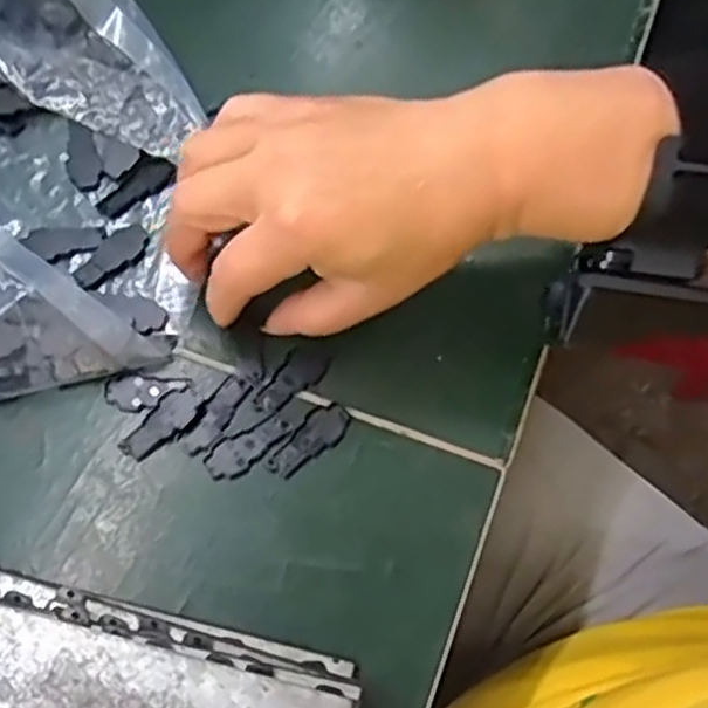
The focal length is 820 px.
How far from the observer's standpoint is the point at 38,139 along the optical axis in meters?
0.391

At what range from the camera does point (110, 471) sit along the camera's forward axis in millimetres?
331

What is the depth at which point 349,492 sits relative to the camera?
1.098ft

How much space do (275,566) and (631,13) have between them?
1.055ft

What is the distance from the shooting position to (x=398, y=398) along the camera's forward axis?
0.356m

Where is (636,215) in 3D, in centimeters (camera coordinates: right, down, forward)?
(9.5, -4.5, 30.2)

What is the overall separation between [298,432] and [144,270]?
10.3cm

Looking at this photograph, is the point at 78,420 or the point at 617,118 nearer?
the point at 617,118

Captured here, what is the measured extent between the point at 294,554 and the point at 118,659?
8.4 cm

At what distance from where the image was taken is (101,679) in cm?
26.4

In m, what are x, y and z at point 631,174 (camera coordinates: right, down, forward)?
(0.090, -0.057, 0.294)

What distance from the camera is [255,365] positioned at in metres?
0.354

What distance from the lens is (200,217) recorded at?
31.5 centimetres

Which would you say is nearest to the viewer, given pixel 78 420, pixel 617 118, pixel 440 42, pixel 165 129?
pixel 617 118

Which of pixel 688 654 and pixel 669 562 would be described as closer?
pixel 688 654

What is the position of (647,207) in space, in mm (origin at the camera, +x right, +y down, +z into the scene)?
(98, -48, 301)

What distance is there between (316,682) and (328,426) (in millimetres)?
107

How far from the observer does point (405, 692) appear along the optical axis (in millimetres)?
309

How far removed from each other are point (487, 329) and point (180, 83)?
0.180 meters

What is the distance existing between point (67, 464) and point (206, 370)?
7.1 centimetres

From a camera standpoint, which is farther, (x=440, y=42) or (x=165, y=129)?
(x=440, y=42)

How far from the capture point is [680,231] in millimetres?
305

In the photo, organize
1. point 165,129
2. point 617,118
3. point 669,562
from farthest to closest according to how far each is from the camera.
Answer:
point 669,562 → point 165,129 → point 617,118
